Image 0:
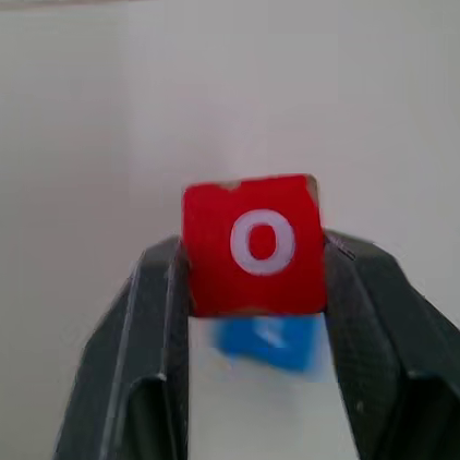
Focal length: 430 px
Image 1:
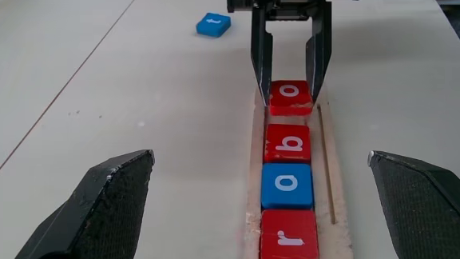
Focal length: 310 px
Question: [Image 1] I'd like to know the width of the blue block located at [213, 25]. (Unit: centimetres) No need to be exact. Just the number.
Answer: 3

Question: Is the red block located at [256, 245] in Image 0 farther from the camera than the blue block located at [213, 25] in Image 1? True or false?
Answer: False.

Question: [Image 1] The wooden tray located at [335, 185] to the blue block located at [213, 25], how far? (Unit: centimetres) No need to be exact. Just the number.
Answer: 23

